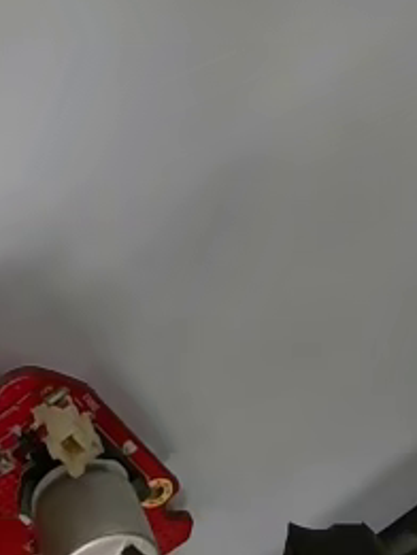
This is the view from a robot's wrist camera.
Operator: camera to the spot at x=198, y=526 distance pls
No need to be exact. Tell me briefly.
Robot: Roughly 15 centimeters.
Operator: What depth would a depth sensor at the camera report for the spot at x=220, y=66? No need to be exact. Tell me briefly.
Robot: The spot at x=220, y=66 sits about 12 centimeters away.
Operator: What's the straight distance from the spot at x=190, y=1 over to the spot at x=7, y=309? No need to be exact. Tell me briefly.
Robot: The distance is about 5 centimeters.
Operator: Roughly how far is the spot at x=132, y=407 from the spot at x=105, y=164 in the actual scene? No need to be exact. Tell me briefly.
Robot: They're about 4 centimeters apart.
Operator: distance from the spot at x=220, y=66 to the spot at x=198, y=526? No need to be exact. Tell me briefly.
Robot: About 8 centimeters.
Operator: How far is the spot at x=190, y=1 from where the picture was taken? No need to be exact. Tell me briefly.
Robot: Approximately 11 centimeters.
